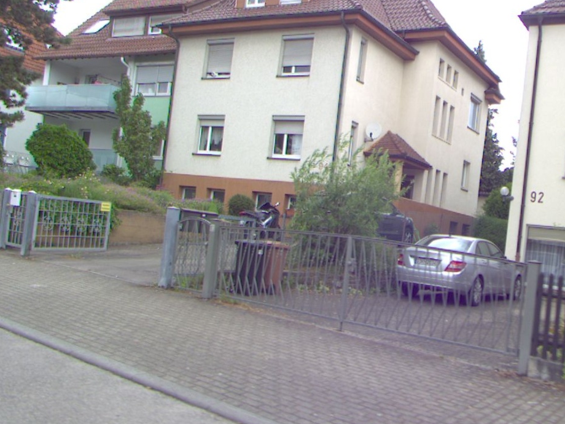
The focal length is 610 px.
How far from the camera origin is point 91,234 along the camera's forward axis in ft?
52.6

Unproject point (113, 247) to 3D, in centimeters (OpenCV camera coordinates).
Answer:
(-410, 87, 1629)

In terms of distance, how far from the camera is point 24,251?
13318mm

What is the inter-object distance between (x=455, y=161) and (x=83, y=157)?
1435 cm

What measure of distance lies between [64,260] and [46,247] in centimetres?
197

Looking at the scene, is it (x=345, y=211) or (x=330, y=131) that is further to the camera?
(x=330, y=131)

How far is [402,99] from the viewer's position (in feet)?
78.0

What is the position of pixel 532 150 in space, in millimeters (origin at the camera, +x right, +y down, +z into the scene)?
(7213, -1739, 16632)

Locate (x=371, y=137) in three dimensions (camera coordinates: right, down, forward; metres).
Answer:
(3.21, -2.57, 21.66)

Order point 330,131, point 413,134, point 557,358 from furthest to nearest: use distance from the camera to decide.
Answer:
1. point 413,134
2. point 330,131
3. point 557,358

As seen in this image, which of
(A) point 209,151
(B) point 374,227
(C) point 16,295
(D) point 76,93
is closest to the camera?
(C) point 16,295

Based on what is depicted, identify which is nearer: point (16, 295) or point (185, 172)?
point (16, 295)

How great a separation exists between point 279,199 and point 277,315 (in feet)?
43.2

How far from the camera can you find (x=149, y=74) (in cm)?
2903

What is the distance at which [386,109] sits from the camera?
23.1m

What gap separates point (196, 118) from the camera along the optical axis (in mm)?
25109

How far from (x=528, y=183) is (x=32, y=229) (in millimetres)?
12407

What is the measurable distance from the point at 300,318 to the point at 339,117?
12.7m

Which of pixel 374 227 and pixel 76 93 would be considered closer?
pixel 374 227

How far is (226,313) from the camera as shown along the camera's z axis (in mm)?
8781

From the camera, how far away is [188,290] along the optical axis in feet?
33.5

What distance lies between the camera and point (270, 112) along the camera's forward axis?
897 inches

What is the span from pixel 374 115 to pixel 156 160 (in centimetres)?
1052
